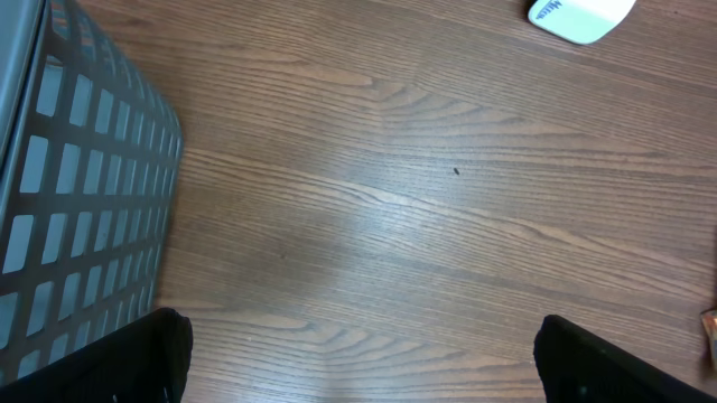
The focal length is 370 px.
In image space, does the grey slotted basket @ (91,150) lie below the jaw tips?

No.

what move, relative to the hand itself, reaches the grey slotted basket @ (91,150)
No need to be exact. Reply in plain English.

Should be 16 cm to the left, 1 cm up and 13 cm forward.

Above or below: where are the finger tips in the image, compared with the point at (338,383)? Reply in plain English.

In the image, the finger tips are above the point at (338,383).

